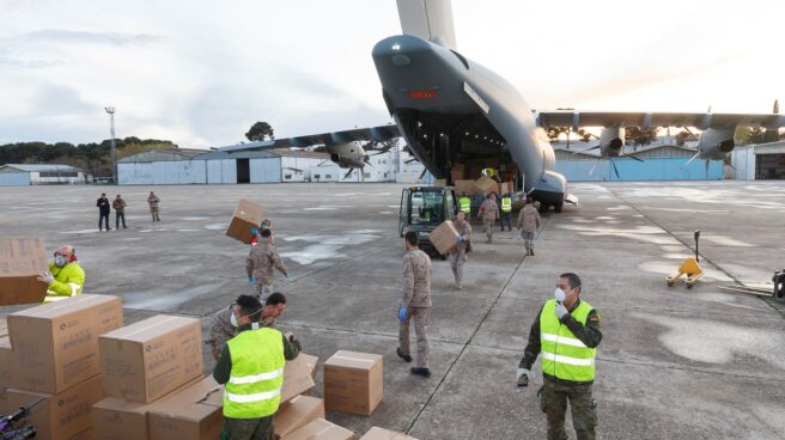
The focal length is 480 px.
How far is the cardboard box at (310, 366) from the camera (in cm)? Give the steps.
Opposite edges: (301, 354), (315, 377)
Physical size ~ 25.8 cm
Apparent size = sqrt((315 - 301)**2 + (377 - 354)**2) = 27 px
Depth = focal length * physical size / apparent size = 480 * 25.8 / 27 = 458.7 cm
